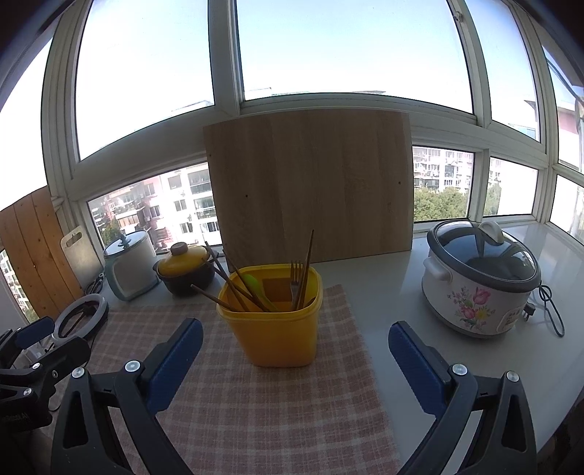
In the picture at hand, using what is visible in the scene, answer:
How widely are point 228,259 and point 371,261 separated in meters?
0.398

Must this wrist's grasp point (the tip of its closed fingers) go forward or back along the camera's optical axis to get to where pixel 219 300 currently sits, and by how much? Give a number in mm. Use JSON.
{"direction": "forward", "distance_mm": 158}

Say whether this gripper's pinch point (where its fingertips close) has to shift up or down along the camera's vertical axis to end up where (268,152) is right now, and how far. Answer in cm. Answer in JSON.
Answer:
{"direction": "up", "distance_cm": 28.7}

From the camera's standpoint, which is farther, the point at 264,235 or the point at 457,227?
the point at 264,235

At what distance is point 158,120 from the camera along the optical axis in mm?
489

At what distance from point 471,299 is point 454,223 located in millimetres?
216

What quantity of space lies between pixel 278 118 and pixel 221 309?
456mm

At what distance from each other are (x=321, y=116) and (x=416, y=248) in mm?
480

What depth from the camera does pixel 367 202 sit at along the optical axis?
1.869 ft

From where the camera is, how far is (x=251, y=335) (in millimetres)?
293

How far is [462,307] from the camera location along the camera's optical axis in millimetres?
300

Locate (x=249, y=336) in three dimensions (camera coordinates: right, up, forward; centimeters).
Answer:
(-6.2, -11.5, 29.5)

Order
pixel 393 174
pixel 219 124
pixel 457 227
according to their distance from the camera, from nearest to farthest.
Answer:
pixel 457 227, pixel 219 124, pixel 393 174

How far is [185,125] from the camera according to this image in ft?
1.605

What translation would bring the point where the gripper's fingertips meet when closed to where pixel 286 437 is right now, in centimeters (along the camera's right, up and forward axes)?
(-1.1, -21.6, 10.4)

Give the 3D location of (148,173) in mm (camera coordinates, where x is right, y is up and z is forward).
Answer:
(-448, 248, 552)

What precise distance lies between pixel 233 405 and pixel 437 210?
2.896ft

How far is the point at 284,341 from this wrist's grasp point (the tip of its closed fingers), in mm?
184

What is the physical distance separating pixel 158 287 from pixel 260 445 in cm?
54.2

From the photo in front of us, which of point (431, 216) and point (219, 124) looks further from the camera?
point (431, 216)

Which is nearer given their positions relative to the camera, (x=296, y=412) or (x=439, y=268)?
(x=296, y=412)

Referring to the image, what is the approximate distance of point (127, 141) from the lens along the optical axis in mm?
483

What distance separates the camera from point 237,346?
1.291 feet

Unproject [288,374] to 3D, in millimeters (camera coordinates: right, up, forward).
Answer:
(-9, -198, 332)

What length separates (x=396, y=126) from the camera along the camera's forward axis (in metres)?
0.492

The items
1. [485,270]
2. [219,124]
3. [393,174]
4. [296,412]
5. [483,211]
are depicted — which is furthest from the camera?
[483,211]

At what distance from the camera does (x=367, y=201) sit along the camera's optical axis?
1.869ft
